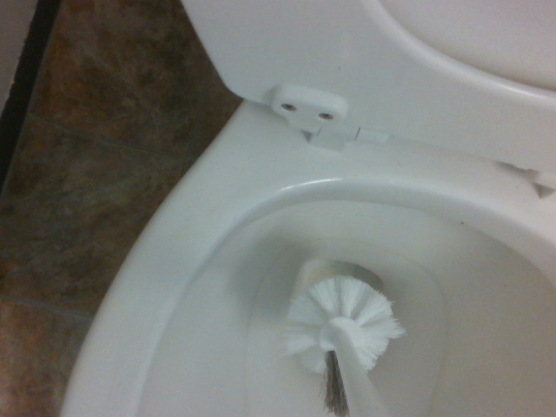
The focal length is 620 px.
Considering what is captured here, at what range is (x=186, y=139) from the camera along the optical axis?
711mm

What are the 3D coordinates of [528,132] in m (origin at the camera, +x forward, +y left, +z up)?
(0.302, -0.118, 0.036)

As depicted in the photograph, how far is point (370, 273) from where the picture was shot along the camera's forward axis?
0.58 metres

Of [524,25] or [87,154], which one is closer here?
[524,25]

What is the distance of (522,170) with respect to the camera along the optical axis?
0.37 metres

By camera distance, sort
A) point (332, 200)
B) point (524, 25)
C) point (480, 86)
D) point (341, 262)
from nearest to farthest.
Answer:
point (524, 25), point (480, 86), point (332, 200), point (341, 262)

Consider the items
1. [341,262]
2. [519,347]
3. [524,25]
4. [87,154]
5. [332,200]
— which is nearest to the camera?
[524,25]

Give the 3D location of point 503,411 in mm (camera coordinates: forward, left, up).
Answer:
(446, -157, -142)

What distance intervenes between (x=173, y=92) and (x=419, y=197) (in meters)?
0.41

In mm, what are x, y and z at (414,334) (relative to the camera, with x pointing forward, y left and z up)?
(527, -114, -105)

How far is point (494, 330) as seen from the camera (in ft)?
1.53

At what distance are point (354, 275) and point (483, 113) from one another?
314mm

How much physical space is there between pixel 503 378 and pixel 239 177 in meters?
0.25

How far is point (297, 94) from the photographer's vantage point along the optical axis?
29.9 cm

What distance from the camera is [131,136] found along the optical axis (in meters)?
0.70

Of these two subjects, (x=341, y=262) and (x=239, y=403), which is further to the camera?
(x=341, y=262)

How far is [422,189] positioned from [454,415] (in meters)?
0.20

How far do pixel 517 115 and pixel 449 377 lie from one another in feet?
0.88

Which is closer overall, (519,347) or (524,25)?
(524,25)

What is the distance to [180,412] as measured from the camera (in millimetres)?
408

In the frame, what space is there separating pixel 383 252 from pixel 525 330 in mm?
127

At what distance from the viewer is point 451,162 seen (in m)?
0.37

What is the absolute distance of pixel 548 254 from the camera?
38.8 centimetres
